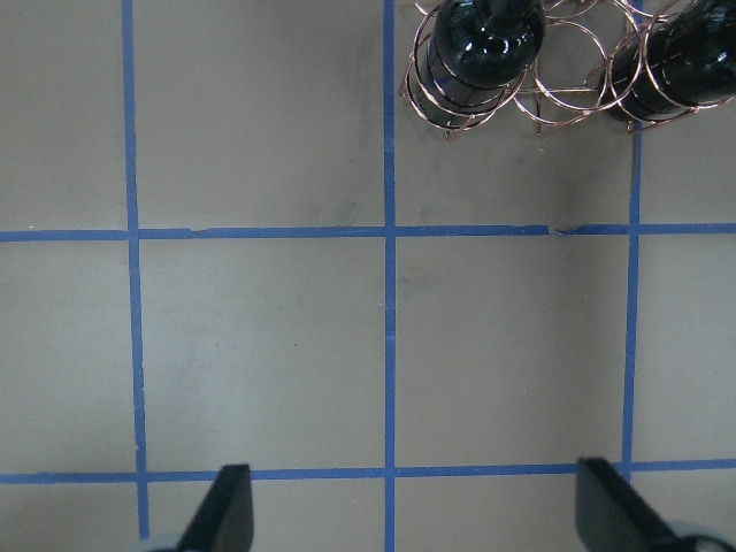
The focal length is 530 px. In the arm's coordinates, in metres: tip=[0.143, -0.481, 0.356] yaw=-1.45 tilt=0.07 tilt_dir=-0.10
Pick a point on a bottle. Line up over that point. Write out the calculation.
Bottle: at (691, 48)
Where the gripper would land: (378, 327)
Offset right in the image ≈ 0.209 m
Offset up in the image ≈ 0.204 m
Image right, in the arm's axes = (cos(yaw), sin(yaw)) = (cos(-1.45), sin(-1.45)) = (0.121, -0.993)
Image up, in the arm's axes = (-sin(yaw), cos(yaw)) = (0.993, 0.121)
Move = offset right × image right + offset up × image up = 0.209 × (0.121, -0.993) + 0.204 × (0.993, 0.121) = (0.228, -0.183) m
New position = tip + move = (0.143, -0.481) + (0.228, -0.183) = (0.371, -0.664) m
Distance to move = √(0.228² + (-0.183)²) = 0.292 m
Lined up to begin with (within 0.02 m)? 0.292 ≥ 0.02, so no
